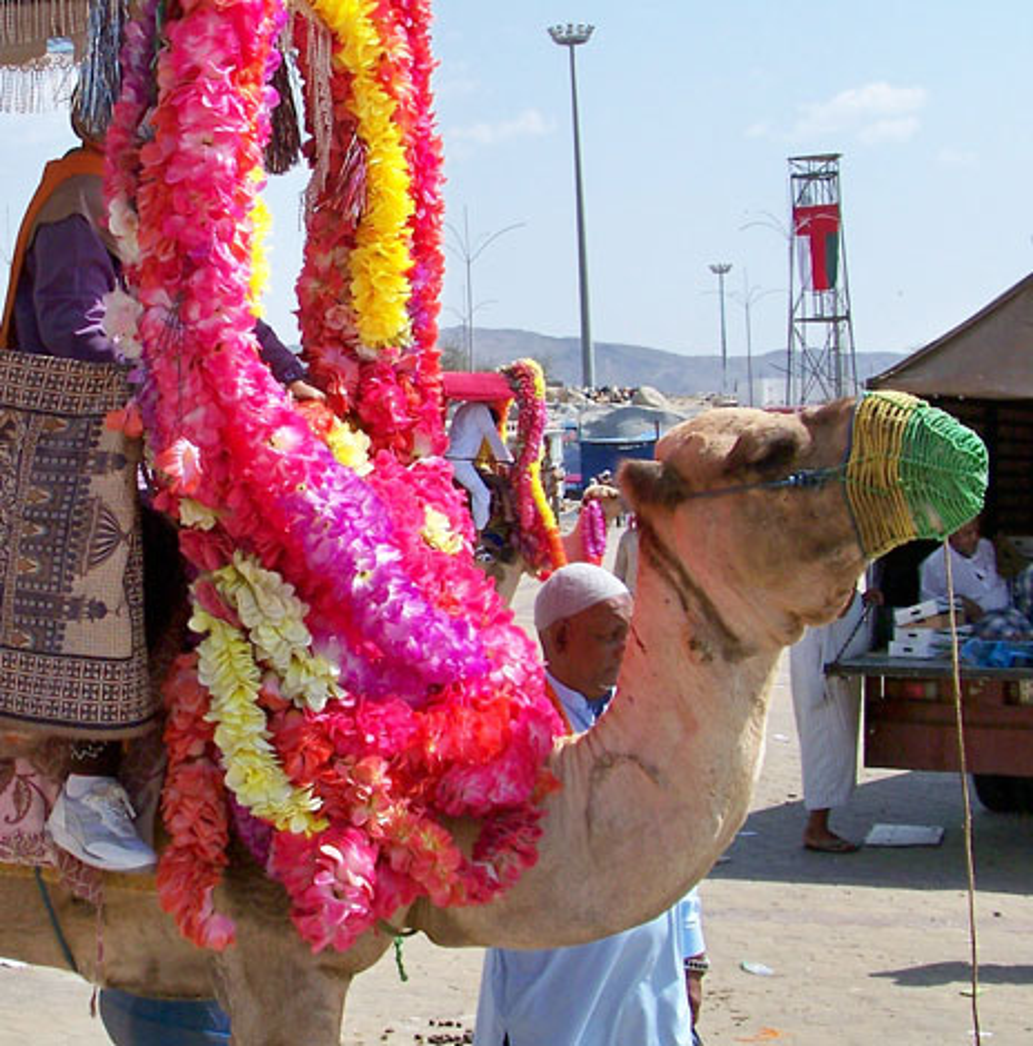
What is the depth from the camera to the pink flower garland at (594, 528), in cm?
1072.7
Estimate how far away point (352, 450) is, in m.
4.184
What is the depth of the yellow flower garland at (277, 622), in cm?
369.7
